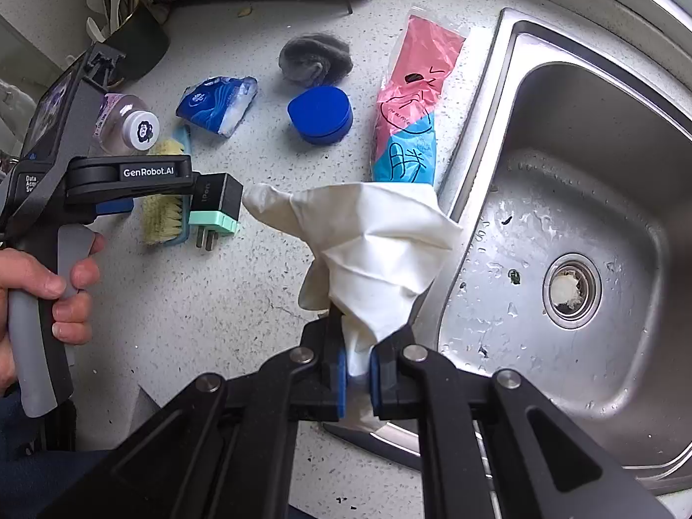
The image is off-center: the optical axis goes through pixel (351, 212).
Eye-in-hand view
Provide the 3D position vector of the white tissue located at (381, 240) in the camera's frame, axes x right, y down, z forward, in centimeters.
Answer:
(0.8, 0.8, 9.3)
